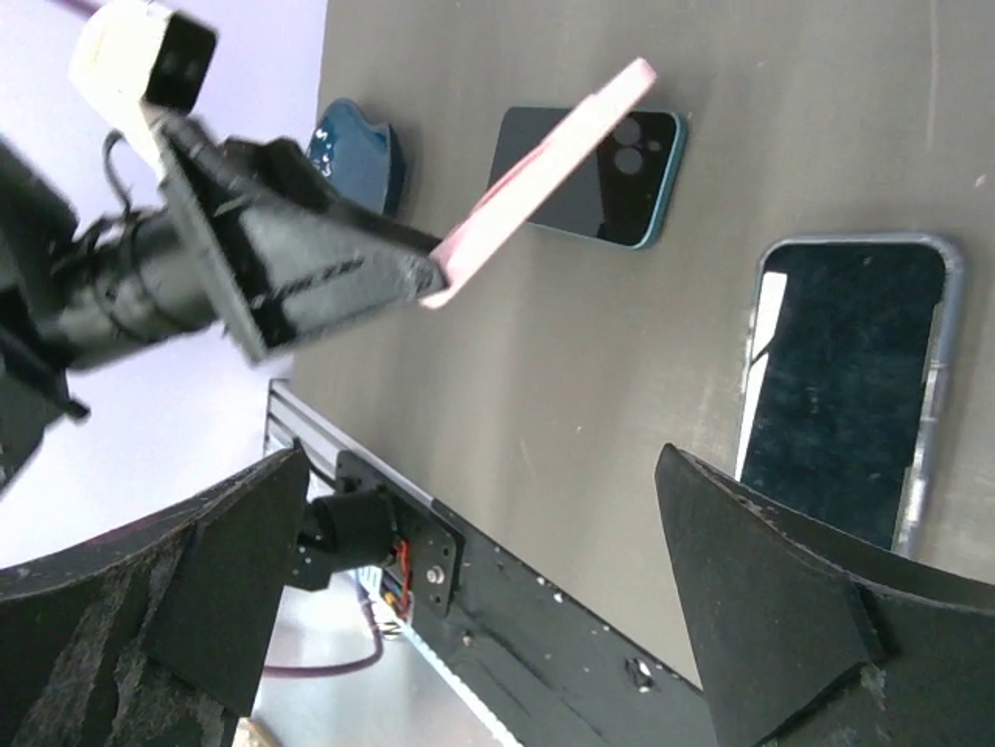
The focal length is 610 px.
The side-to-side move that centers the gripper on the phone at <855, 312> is fifteen centimetres right.
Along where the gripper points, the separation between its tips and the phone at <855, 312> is nine centimetres.
